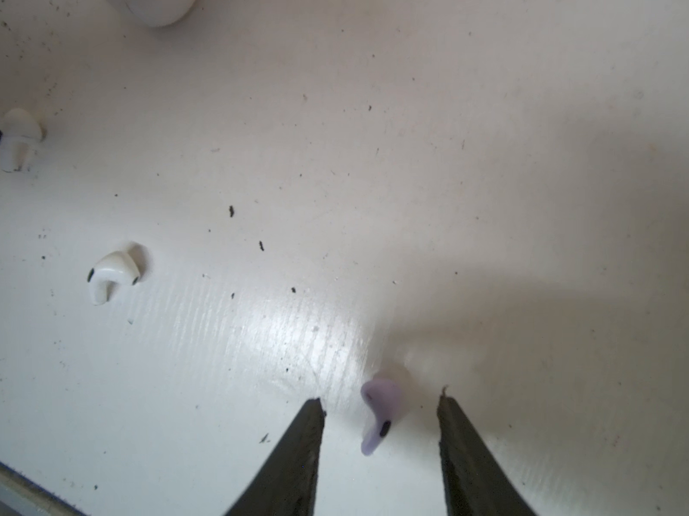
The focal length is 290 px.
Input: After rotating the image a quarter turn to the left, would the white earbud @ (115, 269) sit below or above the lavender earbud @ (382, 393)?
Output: Below
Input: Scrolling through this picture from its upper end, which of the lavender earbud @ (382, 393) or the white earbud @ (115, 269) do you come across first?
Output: The white earbud
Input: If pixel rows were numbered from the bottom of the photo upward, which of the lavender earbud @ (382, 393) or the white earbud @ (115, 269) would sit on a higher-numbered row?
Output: The white earbud
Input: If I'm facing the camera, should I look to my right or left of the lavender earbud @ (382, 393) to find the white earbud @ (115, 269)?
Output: Right
